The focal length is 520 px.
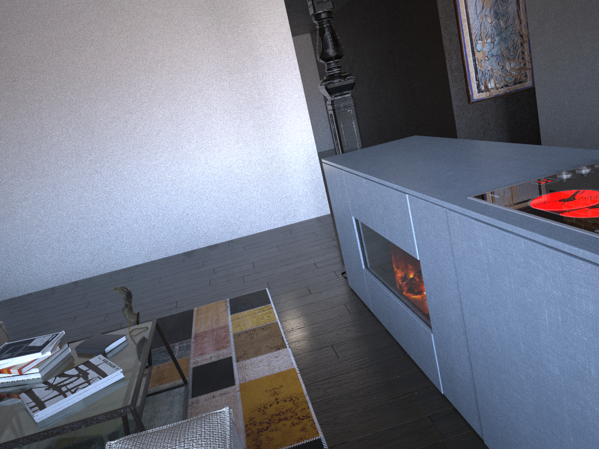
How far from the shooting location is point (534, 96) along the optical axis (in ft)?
18.2

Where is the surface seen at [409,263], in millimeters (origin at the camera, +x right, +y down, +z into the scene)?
(433, 143, 2048)

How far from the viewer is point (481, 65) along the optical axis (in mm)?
5313

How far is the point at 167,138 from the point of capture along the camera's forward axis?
4980mm

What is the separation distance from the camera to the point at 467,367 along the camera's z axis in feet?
5.53

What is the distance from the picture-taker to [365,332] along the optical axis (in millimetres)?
2673

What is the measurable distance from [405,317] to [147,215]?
3498 mm

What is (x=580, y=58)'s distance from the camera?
4.02 metres

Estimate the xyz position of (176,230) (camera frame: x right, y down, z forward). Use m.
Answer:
(-1.23, 0.03, 5.17)

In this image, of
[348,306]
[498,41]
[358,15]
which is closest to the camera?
[348,306]

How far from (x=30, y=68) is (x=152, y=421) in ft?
12.2

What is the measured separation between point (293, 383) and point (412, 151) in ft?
4.14

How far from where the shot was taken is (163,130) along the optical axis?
4959 mm

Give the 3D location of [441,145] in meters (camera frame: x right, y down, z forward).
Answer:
(0.70, -0.41, 2.56)

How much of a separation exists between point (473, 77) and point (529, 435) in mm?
4636

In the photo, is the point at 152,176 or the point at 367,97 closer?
the point at 152,176

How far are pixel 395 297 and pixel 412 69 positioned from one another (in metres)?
4.50

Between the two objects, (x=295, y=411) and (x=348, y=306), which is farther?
(x=348, y=306)

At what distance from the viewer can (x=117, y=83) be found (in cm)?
480

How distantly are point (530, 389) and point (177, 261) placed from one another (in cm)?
404

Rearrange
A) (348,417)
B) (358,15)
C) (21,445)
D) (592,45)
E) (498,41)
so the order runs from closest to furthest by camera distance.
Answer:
1. (21,445)
2. (348,417)
3. (592,45)
4. (498,41)
5. (358,15)

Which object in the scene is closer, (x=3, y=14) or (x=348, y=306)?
(x=348, y=306)

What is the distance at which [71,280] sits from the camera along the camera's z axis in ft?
16.7
